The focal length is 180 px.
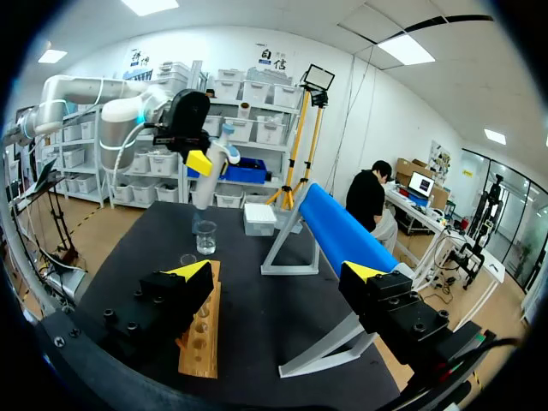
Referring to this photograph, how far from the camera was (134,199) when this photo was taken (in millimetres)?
1804

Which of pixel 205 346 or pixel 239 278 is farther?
pixel 239 278

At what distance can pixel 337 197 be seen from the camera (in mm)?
2813

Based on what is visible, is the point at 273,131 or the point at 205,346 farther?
the point at 273,131

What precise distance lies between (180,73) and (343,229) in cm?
214.8

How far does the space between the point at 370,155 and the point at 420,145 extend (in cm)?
147.8

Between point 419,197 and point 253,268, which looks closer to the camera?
point 253,268

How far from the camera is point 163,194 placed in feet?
5.929

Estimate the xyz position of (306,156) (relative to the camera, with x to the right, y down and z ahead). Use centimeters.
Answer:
(39.1, -60.6, 242.6)

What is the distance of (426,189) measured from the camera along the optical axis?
150.3cm

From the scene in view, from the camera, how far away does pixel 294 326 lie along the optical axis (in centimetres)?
31.8

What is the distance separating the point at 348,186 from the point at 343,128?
0.922 meters

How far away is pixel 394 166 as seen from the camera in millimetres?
2788

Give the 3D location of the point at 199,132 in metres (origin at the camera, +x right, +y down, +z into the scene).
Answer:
(-0.145, -0.125, 0.295)

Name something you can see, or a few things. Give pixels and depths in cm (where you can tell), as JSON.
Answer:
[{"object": "white tip box", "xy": [259, 218], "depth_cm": 61.6}, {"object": "glass beaker", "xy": [206, 239]}]

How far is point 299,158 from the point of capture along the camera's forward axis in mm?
2425

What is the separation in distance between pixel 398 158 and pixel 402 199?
4.903 ft

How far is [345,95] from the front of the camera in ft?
7.173
